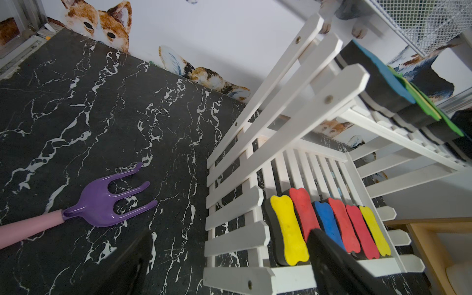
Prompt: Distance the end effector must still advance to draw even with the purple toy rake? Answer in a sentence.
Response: The approach depth from the fingertips to the purple toy rake is about 110 millimetres.

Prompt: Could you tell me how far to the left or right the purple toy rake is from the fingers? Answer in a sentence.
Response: Compared with the fingertips, the purple toy rake sits off to the side by 194 millimetres to the left.

